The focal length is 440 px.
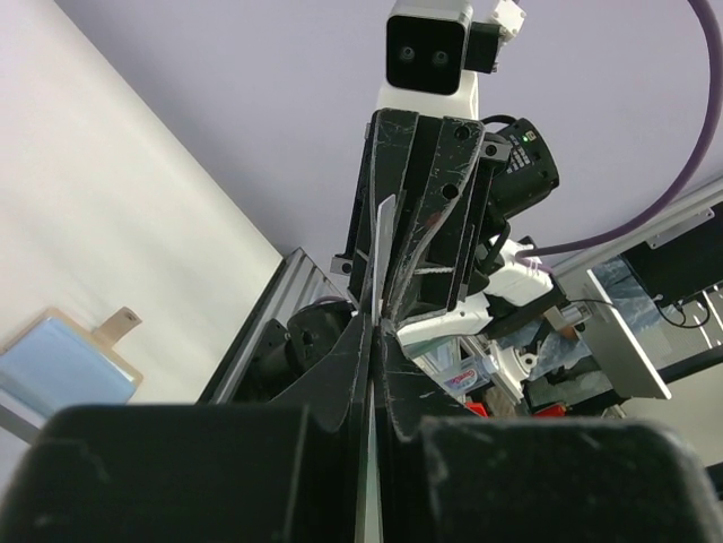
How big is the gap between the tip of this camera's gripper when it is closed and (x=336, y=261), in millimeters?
116

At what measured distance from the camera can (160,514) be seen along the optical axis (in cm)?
2.9

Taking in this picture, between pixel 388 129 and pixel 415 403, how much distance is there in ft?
0.581

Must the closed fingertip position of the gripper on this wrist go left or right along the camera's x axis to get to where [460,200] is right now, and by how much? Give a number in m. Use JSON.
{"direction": "right", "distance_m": 0.048}

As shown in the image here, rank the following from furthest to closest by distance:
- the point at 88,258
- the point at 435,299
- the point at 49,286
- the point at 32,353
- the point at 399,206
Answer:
1. the point at 88,258
2. the point at 49,286
3. the point at 32,353
4. the point at 435,299
5. the point at 399,206

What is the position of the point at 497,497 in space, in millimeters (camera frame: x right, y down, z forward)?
(9, 15, 30)

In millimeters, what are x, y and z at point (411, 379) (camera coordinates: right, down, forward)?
(9, 22, 92)

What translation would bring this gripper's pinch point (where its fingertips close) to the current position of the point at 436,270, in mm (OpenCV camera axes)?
(35, -20, 80)

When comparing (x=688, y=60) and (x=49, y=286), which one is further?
(x=688, y=60)

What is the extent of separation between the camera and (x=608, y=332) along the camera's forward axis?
906 mm

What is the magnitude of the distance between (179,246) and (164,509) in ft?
1.913

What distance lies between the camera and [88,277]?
1.422ft

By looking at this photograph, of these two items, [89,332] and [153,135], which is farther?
[153,135]

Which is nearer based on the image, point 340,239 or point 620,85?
point 620,85

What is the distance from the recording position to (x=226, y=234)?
2.169ft

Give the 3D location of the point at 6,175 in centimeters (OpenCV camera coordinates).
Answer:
(-34.6, -9.2, 41.8)

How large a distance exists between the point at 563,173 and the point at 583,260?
0.182 meters

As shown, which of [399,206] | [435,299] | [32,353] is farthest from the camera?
[32,353]

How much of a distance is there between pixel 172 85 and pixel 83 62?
12.6 centimetres

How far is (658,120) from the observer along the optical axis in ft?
2.103

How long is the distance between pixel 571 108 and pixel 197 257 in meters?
0.575

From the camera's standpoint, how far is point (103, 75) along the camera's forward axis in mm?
614

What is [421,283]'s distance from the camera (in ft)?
0.778

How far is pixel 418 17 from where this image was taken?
0.219 meters

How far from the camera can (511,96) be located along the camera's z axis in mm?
647

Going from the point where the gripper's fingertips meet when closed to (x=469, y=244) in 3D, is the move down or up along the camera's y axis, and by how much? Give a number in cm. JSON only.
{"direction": "up", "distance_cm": 3.4}

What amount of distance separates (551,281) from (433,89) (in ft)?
1.258
